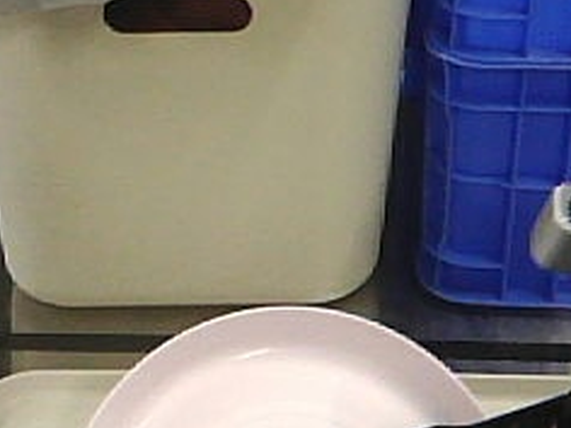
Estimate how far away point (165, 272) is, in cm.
68.5
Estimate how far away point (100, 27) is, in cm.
61.8
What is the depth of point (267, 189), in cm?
66.3
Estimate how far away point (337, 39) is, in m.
0.624
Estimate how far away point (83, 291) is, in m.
0.690
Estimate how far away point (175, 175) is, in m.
0.659
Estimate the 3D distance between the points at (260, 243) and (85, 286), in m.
0.105
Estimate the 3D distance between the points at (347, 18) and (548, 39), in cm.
10.9
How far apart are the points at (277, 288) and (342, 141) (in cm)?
10.3
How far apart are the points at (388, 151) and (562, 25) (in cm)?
12.1
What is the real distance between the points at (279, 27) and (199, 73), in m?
0.050
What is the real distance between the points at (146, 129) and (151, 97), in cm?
2.0
